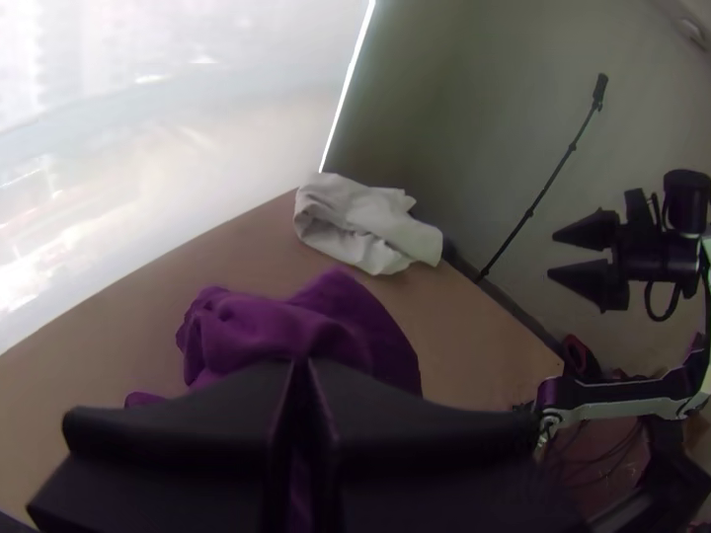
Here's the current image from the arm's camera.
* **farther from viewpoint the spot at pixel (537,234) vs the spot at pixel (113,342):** The spot at pixel (537,234)
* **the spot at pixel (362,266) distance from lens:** 640mm
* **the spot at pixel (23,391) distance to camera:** 268mm
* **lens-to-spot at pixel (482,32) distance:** 1337mm
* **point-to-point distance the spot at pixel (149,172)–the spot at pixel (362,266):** 502mm
